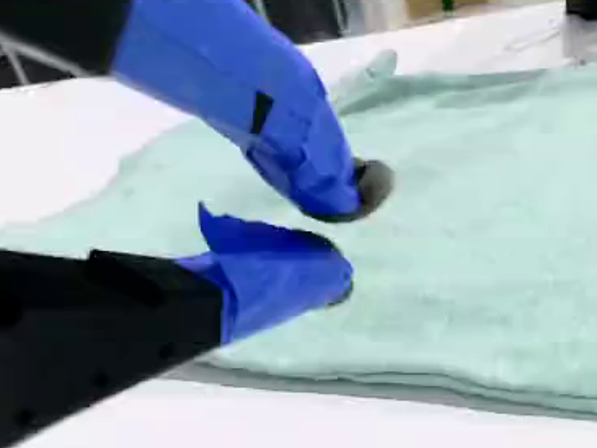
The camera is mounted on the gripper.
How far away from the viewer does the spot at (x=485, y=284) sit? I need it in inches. 7.5 inches
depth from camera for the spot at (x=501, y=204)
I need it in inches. 9.2 inches
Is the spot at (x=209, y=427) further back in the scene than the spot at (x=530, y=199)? no
